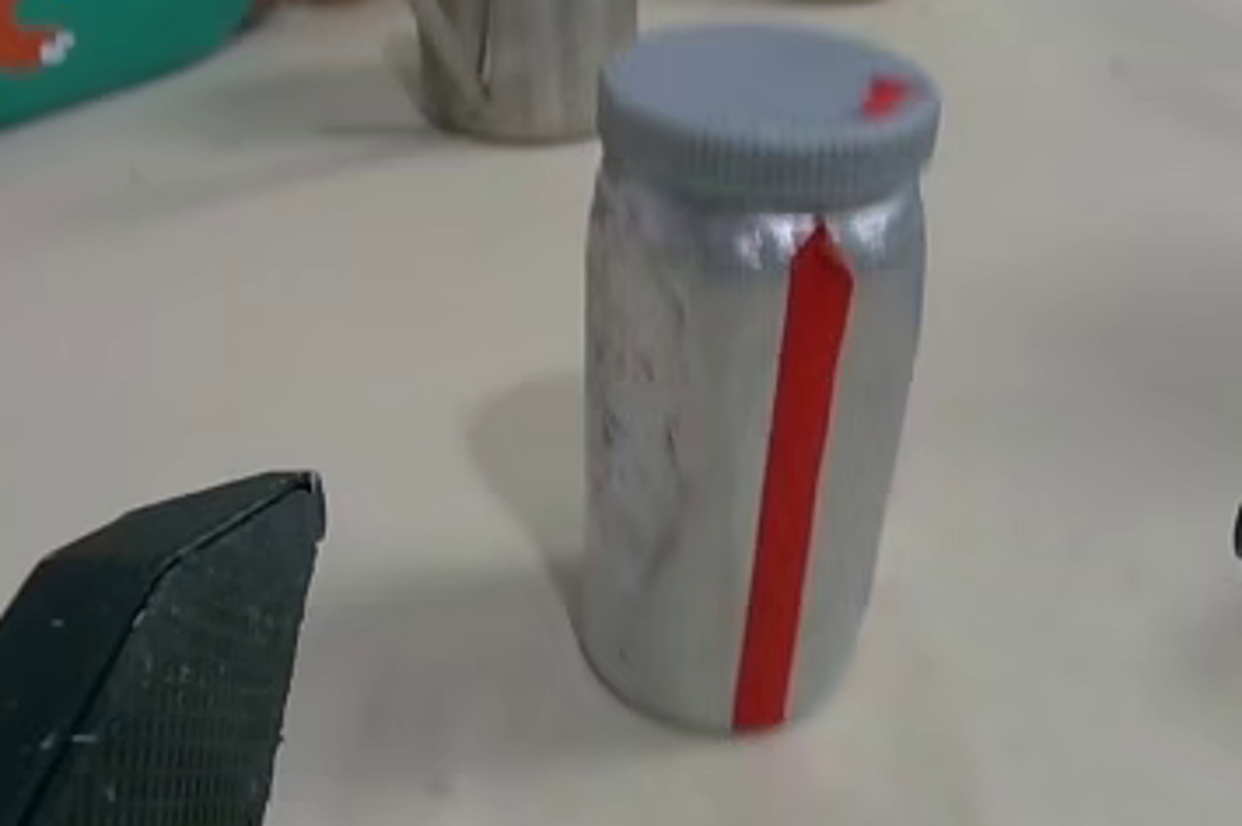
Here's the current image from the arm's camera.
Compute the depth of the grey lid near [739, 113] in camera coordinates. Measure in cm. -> about 19 cm
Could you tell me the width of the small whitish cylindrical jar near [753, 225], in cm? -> about 5 cm
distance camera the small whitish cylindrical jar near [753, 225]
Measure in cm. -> about 19 cm
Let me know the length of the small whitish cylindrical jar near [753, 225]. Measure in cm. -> about 12 cm
